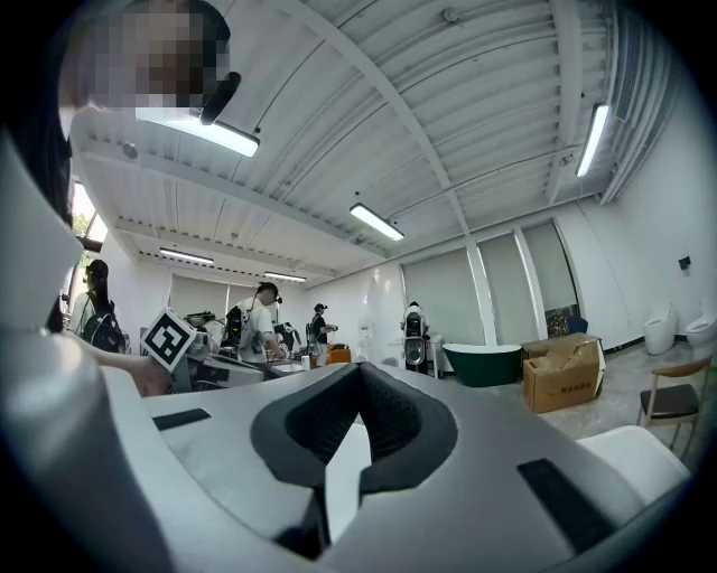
depth to the surface at [366, 180] (meters): 2.04
depth reading for the surface at [337, 335] (meters): 5.28
depth to the surface at [362, 347] (meters): 4.37
camera range to the surface at [305, 241] (meters): 3.54
distance from camera to the surface at [481, 296] (meters): 2.91
the surface at [350, 285] depth (from camera) (meters): 5.32
the surface at [366, 180] to the surface at [481, 296] dist (meters): 2.94
